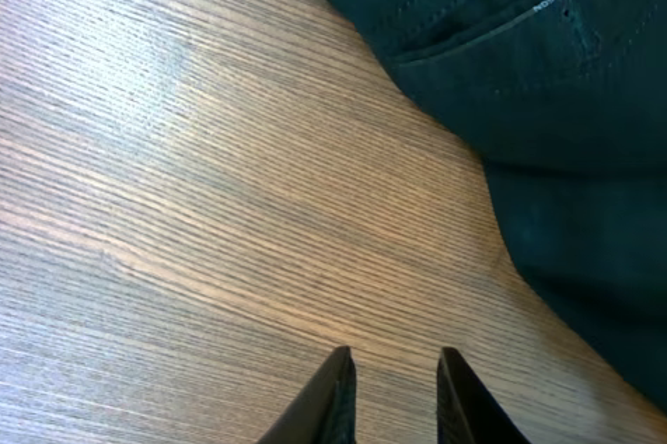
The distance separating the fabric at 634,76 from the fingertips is 4.5 inches.
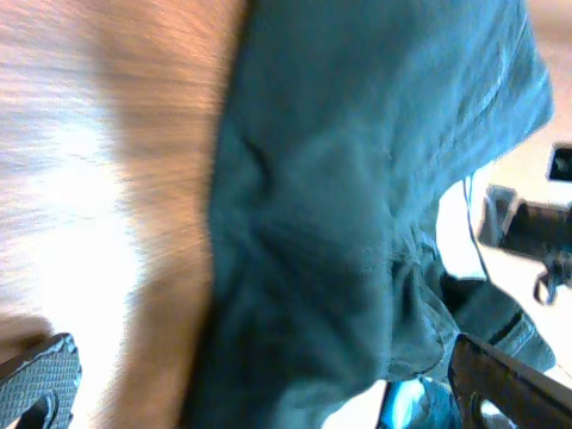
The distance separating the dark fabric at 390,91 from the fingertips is 3.9 inches.
